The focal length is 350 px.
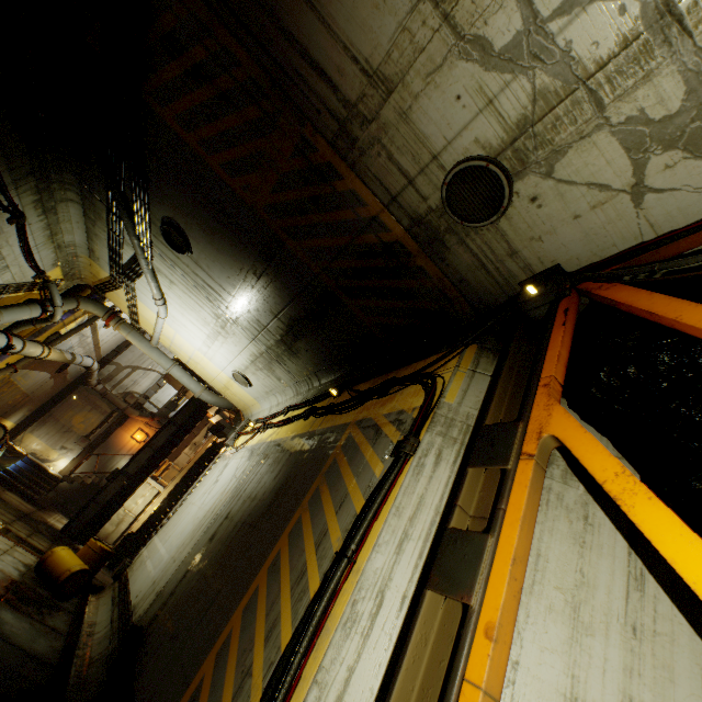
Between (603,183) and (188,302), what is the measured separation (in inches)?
388

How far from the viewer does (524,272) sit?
4.61 m

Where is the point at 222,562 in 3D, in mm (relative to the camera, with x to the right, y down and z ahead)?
(-2156, 3532, 5871)

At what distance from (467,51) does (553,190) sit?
1629 millimetres

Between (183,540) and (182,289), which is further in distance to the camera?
(182,289)

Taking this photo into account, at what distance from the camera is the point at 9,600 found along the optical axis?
713 cm

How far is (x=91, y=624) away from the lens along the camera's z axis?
27.6 ft

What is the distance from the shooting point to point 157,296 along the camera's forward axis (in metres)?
10.4

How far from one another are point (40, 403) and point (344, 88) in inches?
966

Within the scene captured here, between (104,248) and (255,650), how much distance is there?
1120 cm

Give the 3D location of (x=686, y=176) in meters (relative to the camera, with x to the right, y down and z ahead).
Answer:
(3.08, -1.61, 3.23)

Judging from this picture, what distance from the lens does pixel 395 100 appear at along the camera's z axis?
3.97 m

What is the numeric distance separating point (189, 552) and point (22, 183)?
898 cm

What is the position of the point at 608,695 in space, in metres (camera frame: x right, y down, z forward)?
(1.85, 2.48, 2.53)

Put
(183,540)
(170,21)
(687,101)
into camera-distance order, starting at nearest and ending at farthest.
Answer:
(687,101)
(170,21)
(183,540)

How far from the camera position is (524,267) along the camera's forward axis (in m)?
4.56

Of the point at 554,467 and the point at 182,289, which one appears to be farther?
the point at 182,289

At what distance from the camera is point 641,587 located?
9.59 feet

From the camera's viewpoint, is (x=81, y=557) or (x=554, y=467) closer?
(x=554, y=467)

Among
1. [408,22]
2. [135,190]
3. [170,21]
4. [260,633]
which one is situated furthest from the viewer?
[135,190]

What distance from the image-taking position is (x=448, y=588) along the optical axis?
2.46m

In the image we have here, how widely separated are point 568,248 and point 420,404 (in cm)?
260

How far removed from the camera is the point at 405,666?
233 cm
